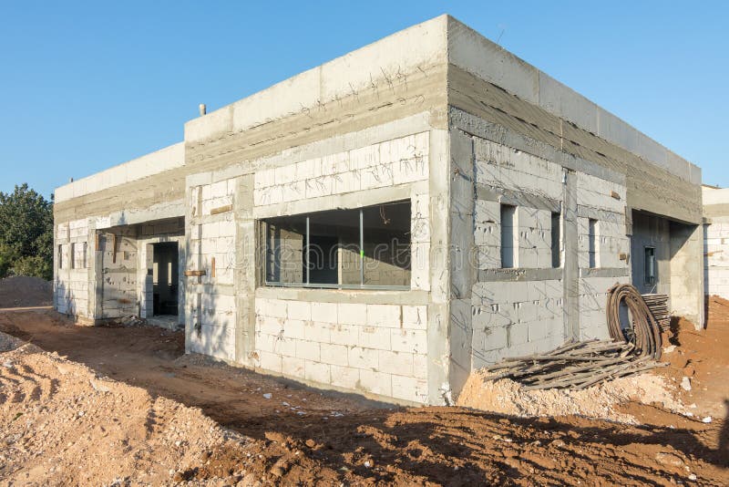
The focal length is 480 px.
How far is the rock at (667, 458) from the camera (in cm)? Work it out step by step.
Edges: (655, 457), (684, 463)
Real span: about 28.5 cm
Span in pixels = sqrt((684 - 655)^2 + (463 - 457)^2) = 30 px
Depth = focal length * real span / span in pixels = 480 * 28.5 / 30 = 456.0 cm
